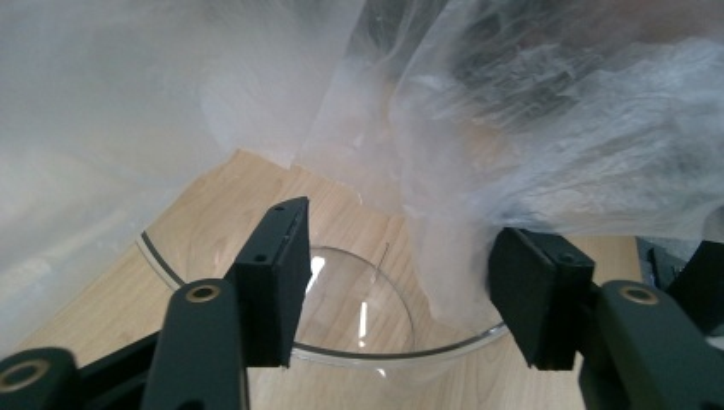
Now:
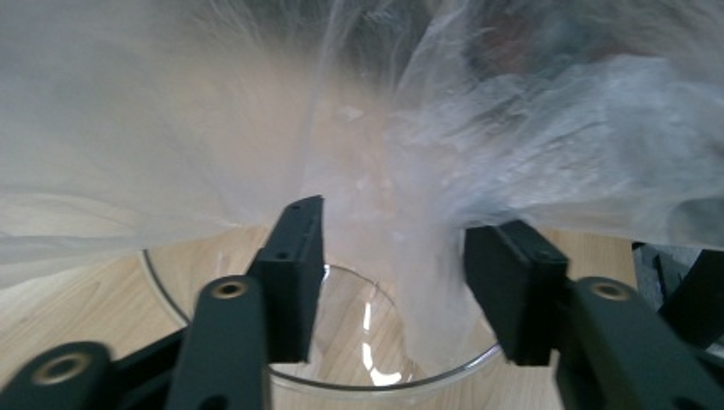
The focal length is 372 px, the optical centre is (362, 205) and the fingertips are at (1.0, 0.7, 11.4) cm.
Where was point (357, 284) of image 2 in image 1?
[358, 267]
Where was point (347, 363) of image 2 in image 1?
[347, 348]
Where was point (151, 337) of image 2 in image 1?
[142, 321]
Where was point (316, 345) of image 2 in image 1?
[314, 331]
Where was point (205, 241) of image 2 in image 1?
[203, 220]
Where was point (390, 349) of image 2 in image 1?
[391, 334]
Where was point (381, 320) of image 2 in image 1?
[383, 304]
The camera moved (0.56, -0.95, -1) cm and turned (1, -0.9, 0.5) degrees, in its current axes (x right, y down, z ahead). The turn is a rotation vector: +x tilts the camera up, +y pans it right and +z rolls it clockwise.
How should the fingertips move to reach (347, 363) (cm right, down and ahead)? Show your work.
Match in image 1: (347, 348)
Lens distortion: small
With the camera's turn undone = (347, 348) rotated by (-1, 0.9, -0.5) degrees = (354, 356)
Disparity in x = 354 − 347 = 7 px, too small to triangulate
Depth ≈ 26.5 cm
Right of the camera = (x − centre x) × depth / focal length = (347 − 362) × 26.5 / 372 = -1.1 cm
Down from the camera = (y − centre y) × depth / focal length = (363 − 205) × 26.5 / 372 = 11.3 cm
Offset = (right, down, depth) − fingertips = (-1.1, 11.3, 26.5) − (1.0, 0.7, 11.4) = (-2.1, 10.6, 15.1) cm
Between the fingers? no
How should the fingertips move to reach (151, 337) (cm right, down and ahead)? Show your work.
Match in image 1: (142, 321)
Lens distortion: small
With the camera's turn undone = (142, 321) rotated by (-1, 0.9, -0.5) degrees = (150, 329)
Disparity in y = 329 − 337 = -8 px, too small to triangulate
Depth ≈ 25.3 cm
Right of the camera ≈ -14.5 cm
Down from the camera ≈ 9.1 cm
Offset = (right, down, depth) − fingertips = (-14.5, 9.1, 25.3) − (1.0, 0.7, 11.4) = (-15.5, 8.4, 13.9) cm
Between the fingers? no
